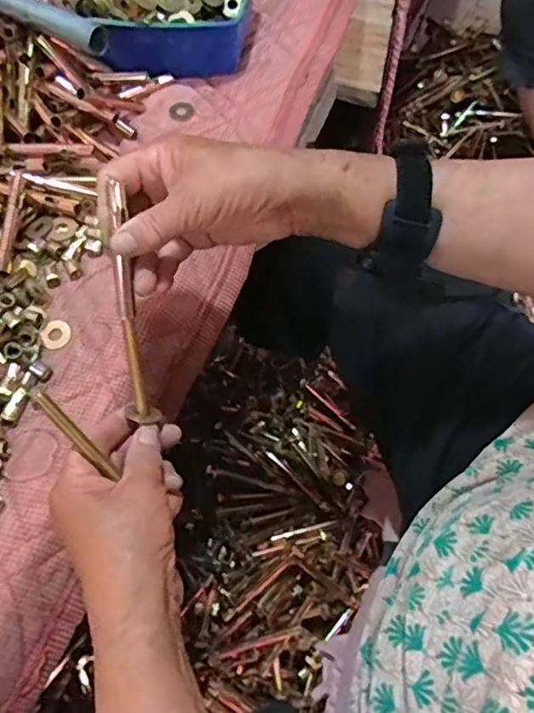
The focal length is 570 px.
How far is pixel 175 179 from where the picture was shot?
345 mm

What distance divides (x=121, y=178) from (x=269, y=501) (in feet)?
1.479

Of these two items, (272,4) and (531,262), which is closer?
(531,262)

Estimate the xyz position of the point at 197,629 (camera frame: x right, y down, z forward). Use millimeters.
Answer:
(-79, 309, 644)

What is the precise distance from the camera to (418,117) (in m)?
1.104

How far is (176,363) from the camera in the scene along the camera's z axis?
47.5 cm

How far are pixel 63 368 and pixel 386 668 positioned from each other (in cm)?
30.8

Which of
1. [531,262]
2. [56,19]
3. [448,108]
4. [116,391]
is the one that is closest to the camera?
[531,262]

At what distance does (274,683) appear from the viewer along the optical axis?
2.143 ft

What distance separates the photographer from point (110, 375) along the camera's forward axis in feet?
1.418

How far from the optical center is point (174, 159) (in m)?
0.340

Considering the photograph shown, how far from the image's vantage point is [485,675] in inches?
11.44

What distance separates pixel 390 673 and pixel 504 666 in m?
0.104

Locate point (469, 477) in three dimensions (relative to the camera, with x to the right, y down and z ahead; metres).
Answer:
(0.164, 0.098, 0.460)

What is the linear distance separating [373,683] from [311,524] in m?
0.323

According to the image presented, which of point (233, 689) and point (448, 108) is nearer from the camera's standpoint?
point (233, 689)

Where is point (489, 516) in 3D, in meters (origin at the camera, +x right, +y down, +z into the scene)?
(0.147, 0.106, 0.376)

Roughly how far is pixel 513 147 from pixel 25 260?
928mm

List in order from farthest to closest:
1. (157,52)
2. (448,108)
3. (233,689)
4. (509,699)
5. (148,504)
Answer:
(448,108), (233,689), (157,52), (148,504), (509,699)

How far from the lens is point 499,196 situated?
0.338 m

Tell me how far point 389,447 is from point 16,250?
384 mm

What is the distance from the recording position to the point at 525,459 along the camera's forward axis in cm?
45.2

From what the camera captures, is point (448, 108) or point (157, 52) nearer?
point (157, 52)
